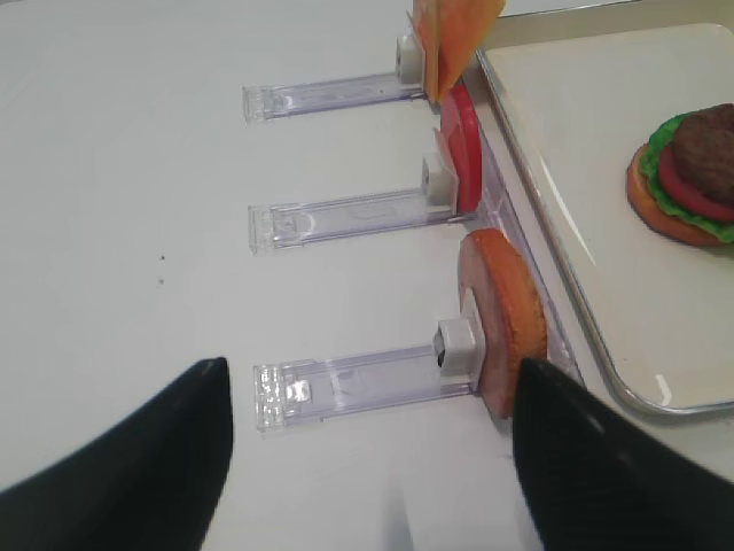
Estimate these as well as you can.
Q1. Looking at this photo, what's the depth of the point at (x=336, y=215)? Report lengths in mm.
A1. I'd say 408 millimeters.

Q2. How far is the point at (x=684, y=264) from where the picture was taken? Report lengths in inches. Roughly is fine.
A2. Approximately 15 inches.

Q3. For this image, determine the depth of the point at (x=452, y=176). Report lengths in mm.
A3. Roughly 367 millimeters.

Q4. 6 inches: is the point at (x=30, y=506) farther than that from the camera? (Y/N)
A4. N

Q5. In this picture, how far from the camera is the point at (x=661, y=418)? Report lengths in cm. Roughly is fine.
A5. I'd say 31 centimeters.

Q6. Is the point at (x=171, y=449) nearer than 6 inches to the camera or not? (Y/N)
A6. Y

